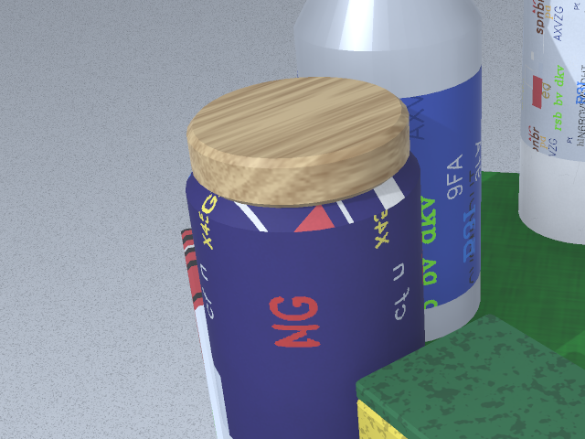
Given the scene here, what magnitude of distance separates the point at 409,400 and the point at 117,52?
2.675 m

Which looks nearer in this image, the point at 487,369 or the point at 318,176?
the point at 318,176

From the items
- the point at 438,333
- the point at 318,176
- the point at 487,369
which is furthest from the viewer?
the point at 438,333

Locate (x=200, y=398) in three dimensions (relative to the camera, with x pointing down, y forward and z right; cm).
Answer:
(25.7, 136.5, -13.2)

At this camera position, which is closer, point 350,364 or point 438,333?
point 350,364

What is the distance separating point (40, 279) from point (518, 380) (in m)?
1.518

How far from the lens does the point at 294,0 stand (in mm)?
3158

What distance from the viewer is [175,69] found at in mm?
2651

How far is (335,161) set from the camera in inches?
10.01

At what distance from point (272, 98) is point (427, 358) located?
0.304ft

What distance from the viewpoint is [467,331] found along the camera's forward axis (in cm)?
29.9

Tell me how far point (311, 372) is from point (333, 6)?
12.2cm

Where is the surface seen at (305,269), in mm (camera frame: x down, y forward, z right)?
(14, 265, 4)

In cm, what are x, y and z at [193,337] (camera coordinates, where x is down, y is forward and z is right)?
(18.6, 150.1, -15.7)

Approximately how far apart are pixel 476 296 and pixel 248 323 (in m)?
0.129

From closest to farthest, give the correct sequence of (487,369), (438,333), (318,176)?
(318,176), (487,369), (438,333)

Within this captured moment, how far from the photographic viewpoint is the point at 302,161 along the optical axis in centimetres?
25.4

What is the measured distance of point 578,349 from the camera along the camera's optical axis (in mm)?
352

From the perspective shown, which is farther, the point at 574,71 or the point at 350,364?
the point at 574,71

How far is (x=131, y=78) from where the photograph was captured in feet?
8.586

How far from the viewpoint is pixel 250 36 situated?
2856 millimetres

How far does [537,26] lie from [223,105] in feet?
0.524

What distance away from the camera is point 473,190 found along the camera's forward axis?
350mm
